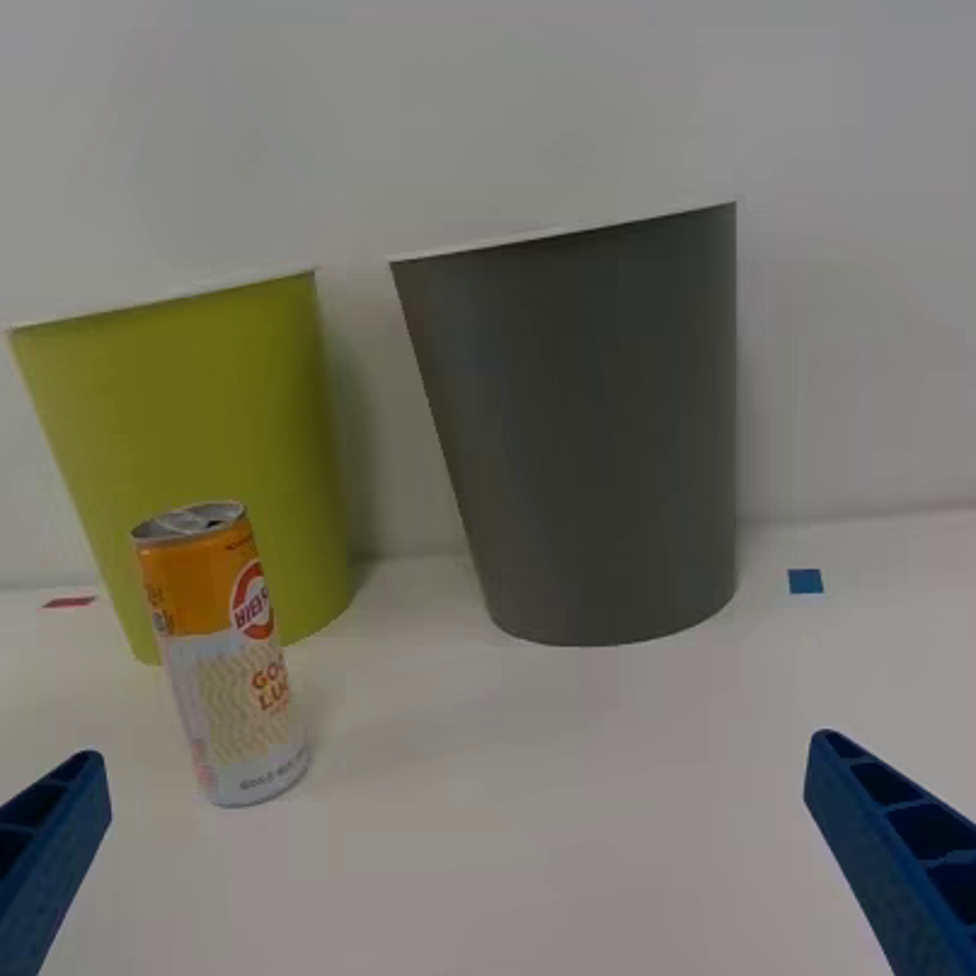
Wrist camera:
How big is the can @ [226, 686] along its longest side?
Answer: 5.5in
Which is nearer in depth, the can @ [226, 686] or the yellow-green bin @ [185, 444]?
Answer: The can
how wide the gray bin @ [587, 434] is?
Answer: 6.6in
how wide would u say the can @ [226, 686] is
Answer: 2.0in
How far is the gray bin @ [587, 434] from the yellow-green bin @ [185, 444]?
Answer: 9.2in
